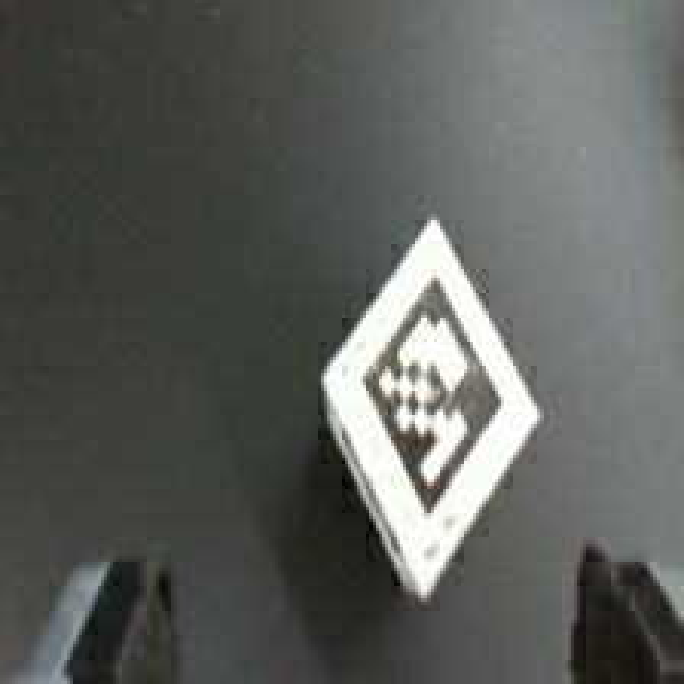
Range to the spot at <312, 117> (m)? 0.134 m
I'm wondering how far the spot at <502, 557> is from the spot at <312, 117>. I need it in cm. 8.1 cm
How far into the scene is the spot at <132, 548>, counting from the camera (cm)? 11.8 cm
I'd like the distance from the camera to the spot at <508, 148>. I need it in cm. 13.2 cm
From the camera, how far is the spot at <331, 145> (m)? 0.133 m
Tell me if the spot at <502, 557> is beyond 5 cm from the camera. Yes
